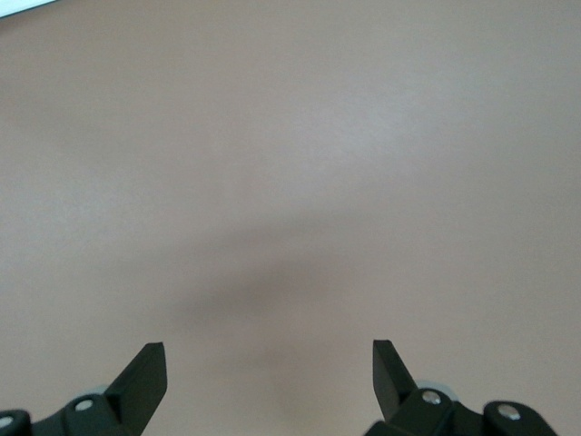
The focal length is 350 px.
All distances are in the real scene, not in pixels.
spatial distance point <27, 183> to point <292, 279>: 49 cm.
point <292, 279> depth estimate: 59 cm.
range to point <27, 183>: 61 cm.
3D dist point <520, 140> to point <137, 86>: 61 cm.
depth to point <130, 340>: 63 cm.
point <137, 86> camera distance: 57 cm.
distance point <433, 27> to point <130, 340>: 72 cm.
